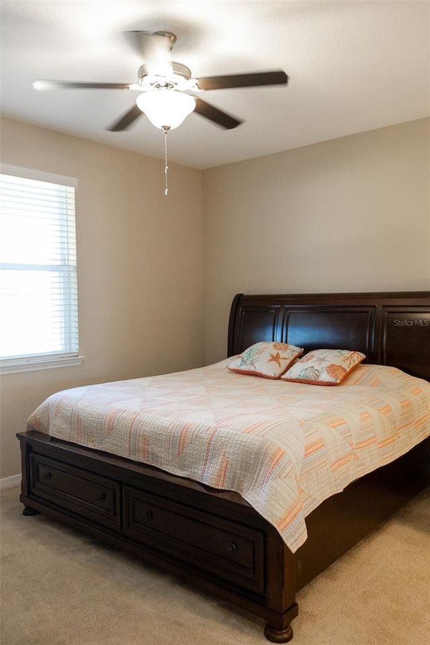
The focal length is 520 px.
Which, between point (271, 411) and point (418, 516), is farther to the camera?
point (418, 516)

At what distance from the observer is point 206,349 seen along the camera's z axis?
5.36 m

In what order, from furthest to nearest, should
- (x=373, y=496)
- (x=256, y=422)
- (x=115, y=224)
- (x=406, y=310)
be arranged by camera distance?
1. (x=115, y=224)
2. (x=406, y=310)
3. (x=373, y=496)
4. (x=256, y=422)

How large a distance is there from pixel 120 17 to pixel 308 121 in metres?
1.85

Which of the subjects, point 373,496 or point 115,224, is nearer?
point 373,496

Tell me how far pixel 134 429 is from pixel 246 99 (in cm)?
222

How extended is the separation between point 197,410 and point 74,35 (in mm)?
1953

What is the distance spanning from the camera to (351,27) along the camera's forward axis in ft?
8.13

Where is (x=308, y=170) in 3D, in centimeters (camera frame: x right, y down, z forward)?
(81, -131, 445)

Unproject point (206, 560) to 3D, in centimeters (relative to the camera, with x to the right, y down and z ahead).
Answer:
(-4, 106, 232)

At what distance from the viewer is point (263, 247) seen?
4820mm

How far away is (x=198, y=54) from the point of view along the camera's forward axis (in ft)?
8.94

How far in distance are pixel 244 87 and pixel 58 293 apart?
2.31 m

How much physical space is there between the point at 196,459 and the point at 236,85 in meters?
1.77

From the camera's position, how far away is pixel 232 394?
3236mm

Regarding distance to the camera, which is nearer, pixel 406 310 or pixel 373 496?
pixel 373 496

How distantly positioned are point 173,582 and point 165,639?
0.42m

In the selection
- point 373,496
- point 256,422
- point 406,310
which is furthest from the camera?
point 406,310

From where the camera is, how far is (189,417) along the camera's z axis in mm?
2543

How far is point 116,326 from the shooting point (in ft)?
14.8

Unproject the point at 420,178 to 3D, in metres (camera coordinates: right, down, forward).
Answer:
(1.51, -1.06, 3.81)

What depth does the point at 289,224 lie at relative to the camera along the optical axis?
461 cm

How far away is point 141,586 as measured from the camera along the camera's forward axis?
7.98 feet
